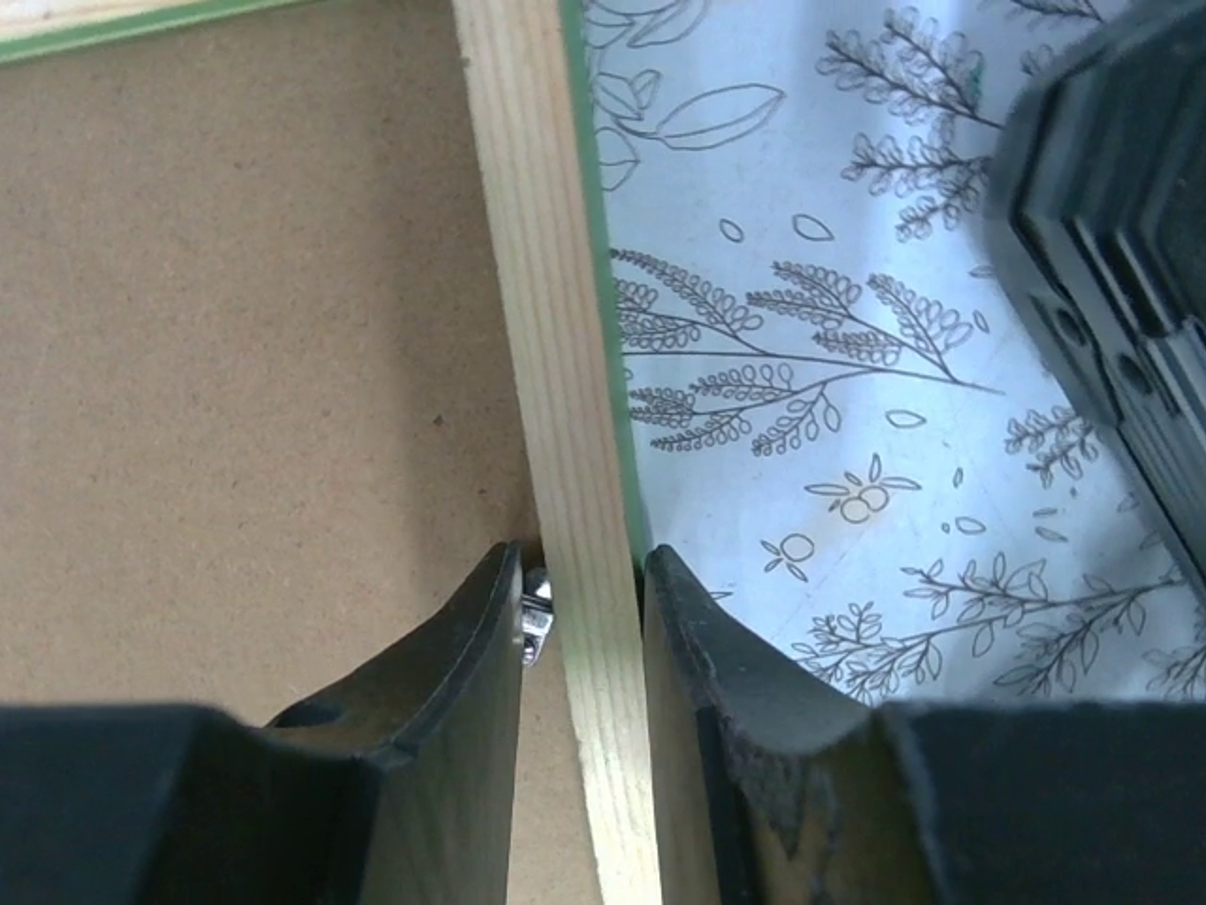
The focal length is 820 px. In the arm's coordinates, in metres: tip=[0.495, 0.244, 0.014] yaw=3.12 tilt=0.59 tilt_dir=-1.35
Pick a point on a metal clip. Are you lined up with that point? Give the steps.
Metal clip: pixel (543, 594)
Where the gripper would land: (583, 562)
Error right in the picture ~ -0.008 m
Error up in the picture ~ -0.006 m
Picture right, in the arm's axes = (cos(yaw), sin(yaw)) = (cos(3.12), sin(3.12)) = (-1.000, 0.022)
Picture up, in the arm's axes = (-sin(yaw), cos(yaw)) = (-0.022, -1.000)
Move = error right * picture right + error up * picture up = -0.008 * (-1.000, 0.022) + (-0.006) * (-0.022, -1.000) = (0.008, 0.006) m
Goal = tip + move = (0.495, 0.244) + (0.008, 0.006) = (0.503, 0.250) m
Length of the move = sqrt(0.008**2 + 0.006**2) = 0.010 m
Lined up (within 0.02 m)? 0.010 < 0.02, so yes
